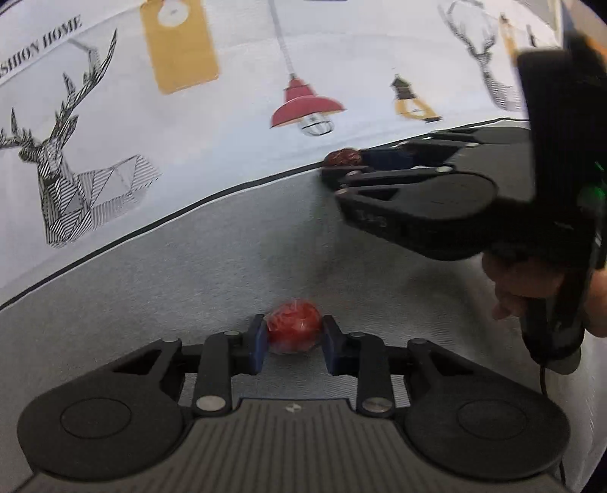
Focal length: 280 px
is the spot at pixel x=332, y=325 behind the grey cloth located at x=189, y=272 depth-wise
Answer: Nope
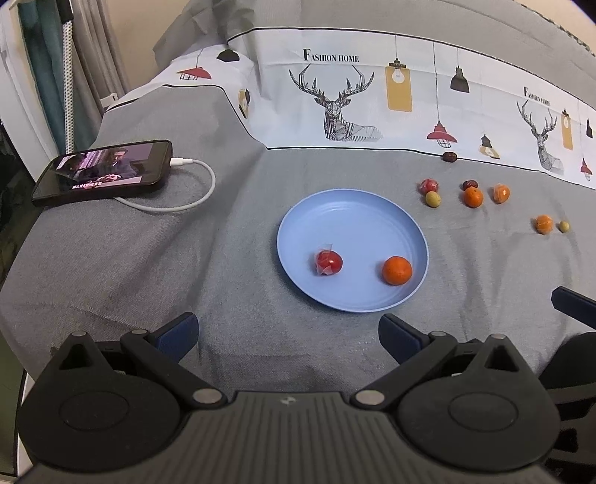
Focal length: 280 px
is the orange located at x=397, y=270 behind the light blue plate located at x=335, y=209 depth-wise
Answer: Nope
